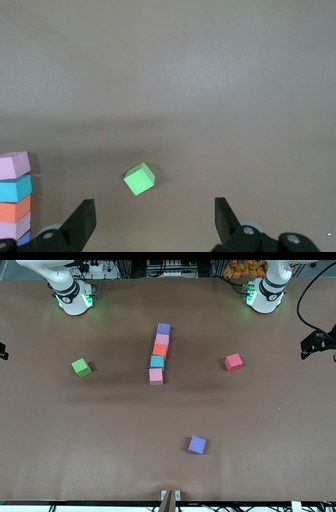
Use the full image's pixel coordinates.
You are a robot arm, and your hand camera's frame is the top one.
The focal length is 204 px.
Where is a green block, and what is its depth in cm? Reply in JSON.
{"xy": [139, 178], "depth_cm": 55.7}
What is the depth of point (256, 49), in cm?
55.4
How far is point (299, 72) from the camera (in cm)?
56.2
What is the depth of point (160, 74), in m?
0.570
